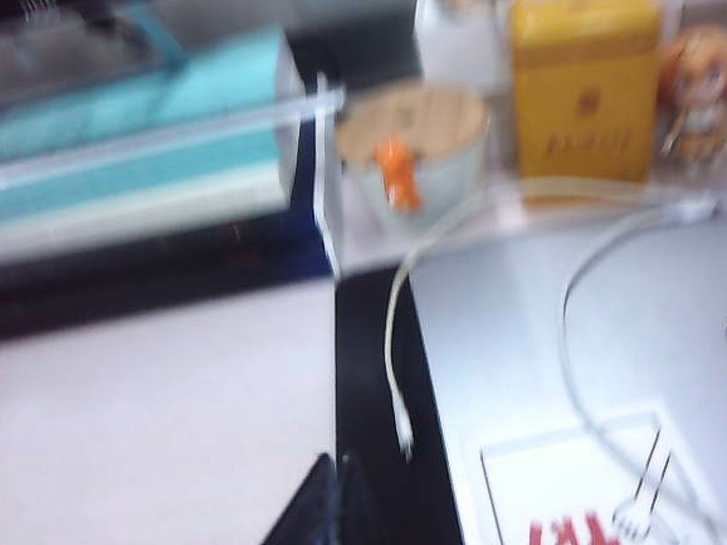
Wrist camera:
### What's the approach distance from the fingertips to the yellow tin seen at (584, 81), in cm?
About 28.4 cm along the axis.

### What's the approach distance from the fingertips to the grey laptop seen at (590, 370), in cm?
About 14.2 cm along the axis.

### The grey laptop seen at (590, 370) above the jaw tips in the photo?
Yes.

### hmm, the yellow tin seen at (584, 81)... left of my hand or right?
The yellow tin seen at (584, 81)? right.

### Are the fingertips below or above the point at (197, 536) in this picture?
In the picture, the fingertips are above the point at (197, 536).

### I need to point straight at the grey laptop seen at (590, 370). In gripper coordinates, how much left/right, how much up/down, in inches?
You'd move 3.9 in to the right and 4.5 in down.

